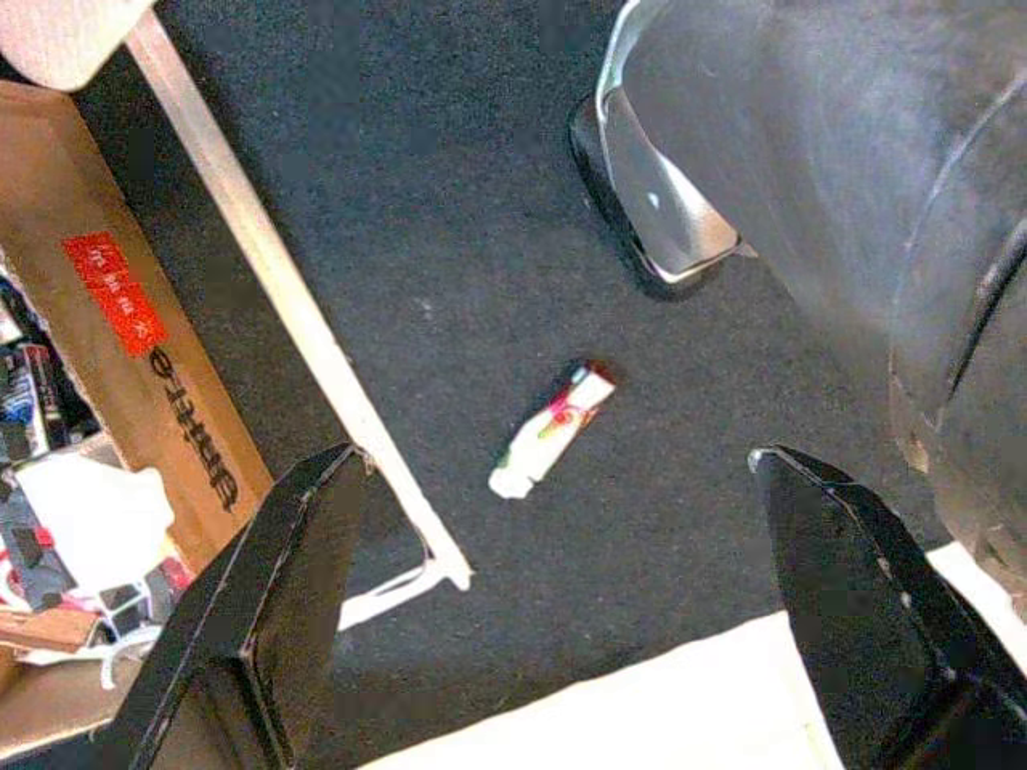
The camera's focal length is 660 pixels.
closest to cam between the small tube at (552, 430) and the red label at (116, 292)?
the red label
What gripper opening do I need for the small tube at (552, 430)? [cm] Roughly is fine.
4 centimeters
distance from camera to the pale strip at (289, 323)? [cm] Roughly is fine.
61 centimeters
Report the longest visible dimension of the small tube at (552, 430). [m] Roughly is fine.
0.16 meters
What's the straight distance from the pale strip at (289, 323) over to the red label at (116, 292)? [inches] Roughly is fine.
6 inches
